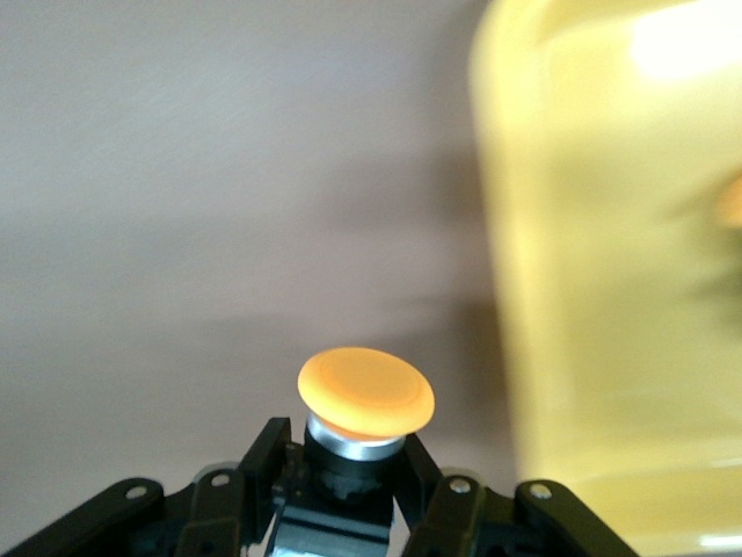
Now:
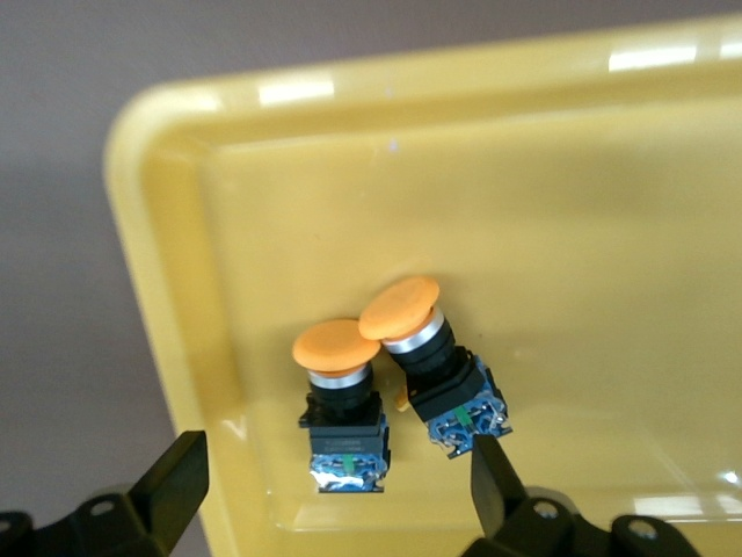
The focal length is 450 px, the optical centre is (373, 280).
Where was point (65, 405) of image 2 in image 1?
hidden
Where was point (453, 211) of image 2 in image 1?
out of view
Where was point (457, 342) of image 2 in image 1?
out of view
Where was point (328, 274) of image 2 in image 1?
[675, 159]
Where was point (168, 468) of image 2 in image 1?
on the gripper
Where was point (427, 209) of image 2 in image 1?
out of view
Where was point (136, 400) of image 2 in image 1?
[433, 337]
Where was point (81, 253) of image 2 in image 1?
[390, 167]
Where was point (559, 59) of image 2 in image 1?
out of view
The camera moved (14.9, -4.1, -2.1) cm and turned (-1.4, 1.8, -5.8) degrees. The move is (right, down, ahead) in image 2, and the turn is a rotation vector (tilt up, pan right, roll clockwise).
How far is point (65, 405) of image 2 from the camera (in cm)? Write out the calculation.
In image 1: hidden, so can't triangulate
Estimated depth: about 24.6 cm
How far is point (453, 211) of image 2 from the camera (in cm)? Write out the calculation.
In image 1: out of view, so can't triangulate
Estimated depth: about 20.0 cm
